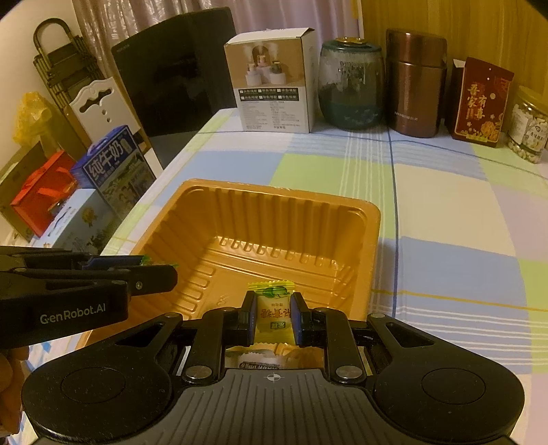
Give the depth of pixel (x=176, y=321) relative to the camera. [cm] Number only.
8.4

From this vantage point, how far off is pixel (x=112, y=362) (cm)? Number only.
5.3

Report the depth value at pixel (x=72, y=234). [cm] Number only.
54.9

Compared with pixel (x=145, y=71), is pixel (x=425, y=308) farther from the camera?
No

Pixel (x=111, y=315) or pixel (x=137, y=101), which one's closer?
pixel (x=111, y=315)

